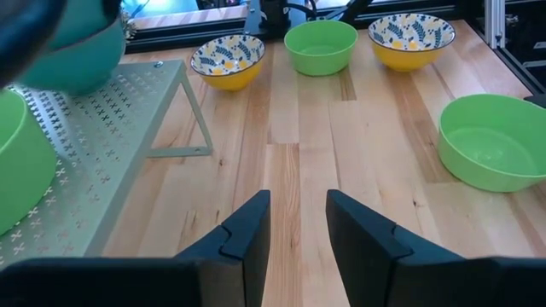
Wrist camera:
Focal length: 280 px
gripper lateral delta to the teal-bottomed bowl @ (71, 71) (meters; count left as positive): 0.171
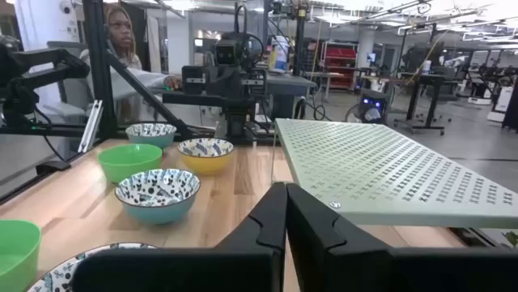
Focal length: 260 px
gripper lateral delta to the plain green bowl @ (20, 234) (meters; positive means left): 0.291
